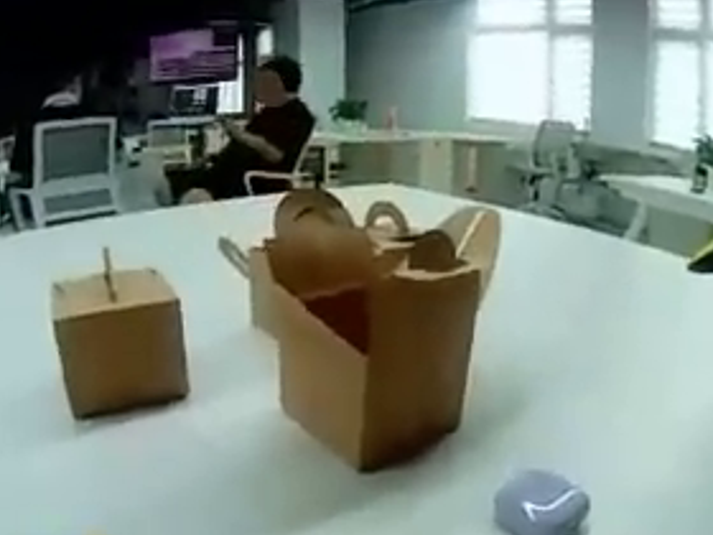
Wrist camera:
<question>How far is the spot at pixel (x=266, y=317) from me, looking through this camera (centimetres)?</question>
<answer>51.6</answer>
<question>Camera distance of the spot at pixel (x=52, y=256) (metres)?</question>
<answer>0.774</answer>
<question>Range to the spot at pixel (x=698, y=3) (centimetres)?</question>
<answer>350.1</answer>
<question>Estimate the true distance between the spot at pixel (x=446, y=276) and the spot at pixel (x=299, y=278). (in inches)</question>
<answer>4.7</answer>
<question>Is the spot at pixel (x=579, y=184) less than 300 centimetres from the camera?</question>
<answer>nope</answer>
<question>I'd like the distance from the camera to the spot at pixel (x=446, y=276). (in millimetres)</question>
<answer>307</answer>
